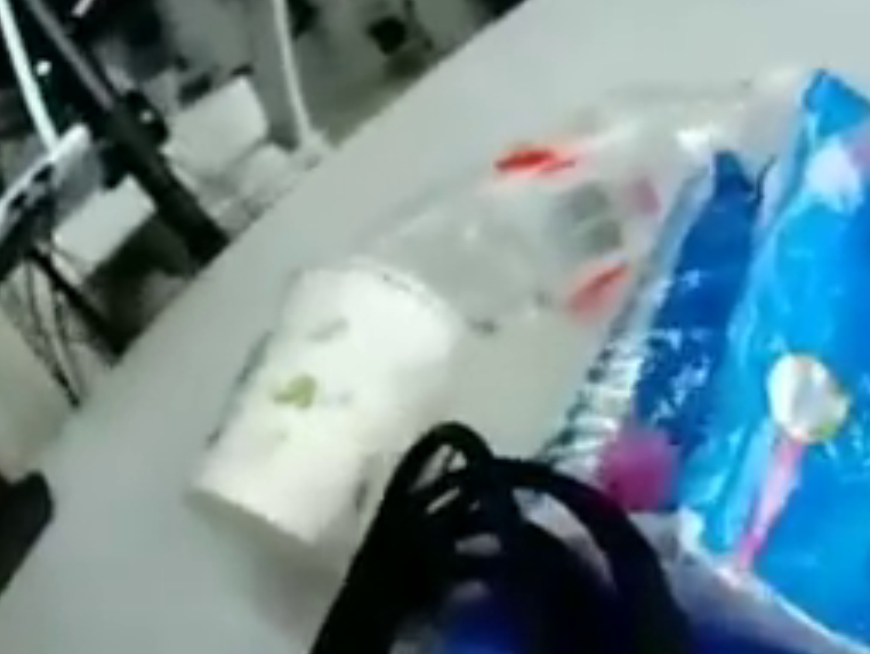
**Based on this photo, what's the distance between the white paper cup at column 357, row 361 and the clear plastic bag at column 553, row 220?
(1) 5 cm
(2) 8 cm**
2

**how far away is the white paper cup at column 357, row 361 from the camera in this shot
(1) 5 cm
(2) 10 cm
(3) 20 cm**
3

